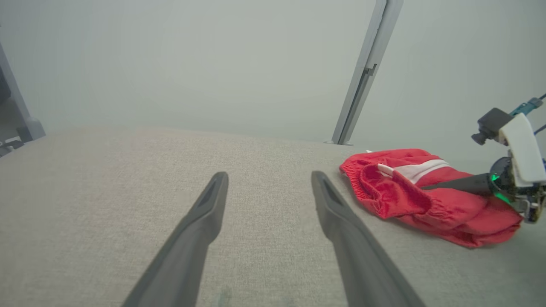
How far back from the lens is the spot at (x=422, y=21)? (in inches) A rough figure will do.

22 inches

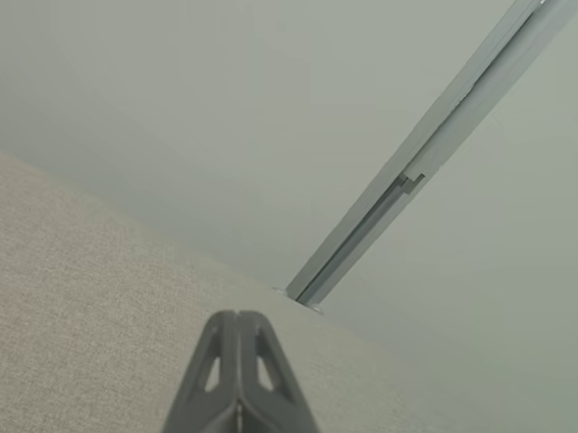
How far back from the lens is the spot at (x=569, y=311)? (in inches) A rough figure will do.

35 inches

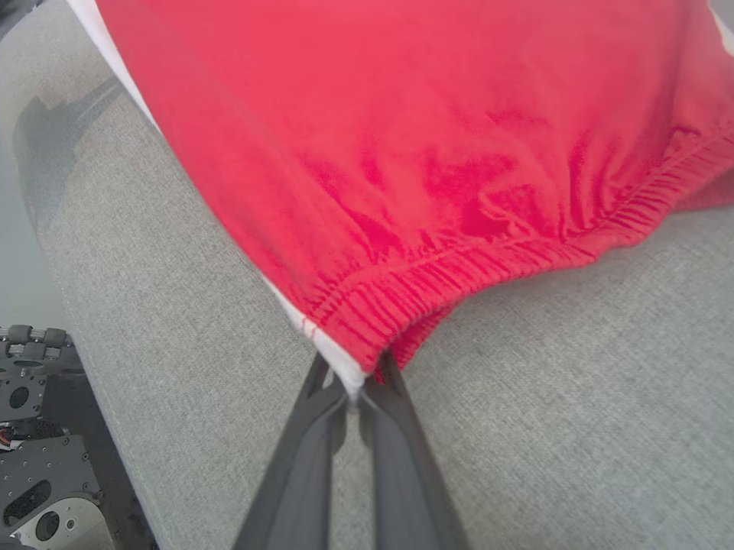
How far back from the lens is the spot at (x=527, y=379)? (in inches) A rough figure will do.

5 inches

